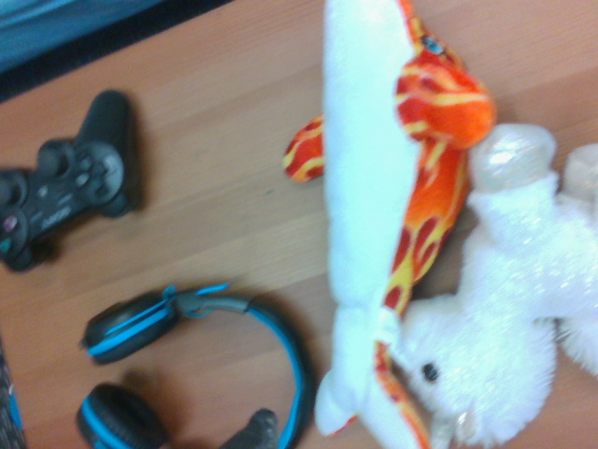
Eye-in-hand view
[request] Is the point at [308, 266] nearer the camera than the plush seen at [374, 187] is? Answer in JSON.
[reply] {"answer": false}
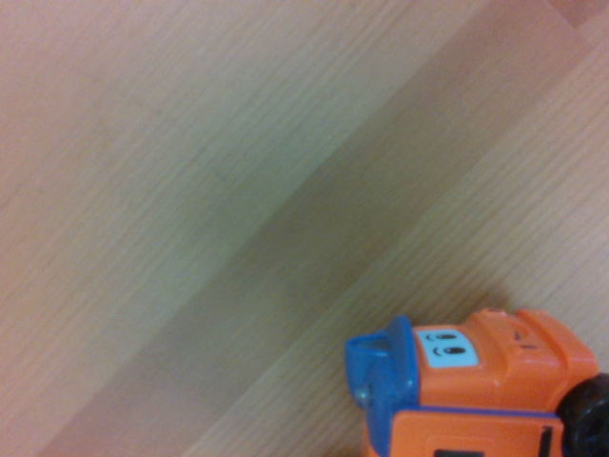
[request] Is the point at [167, 227] nearer the camera than the small orange plastic toy car seen at [496, 367] is? Answer in JSON.
[reply] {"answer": false}
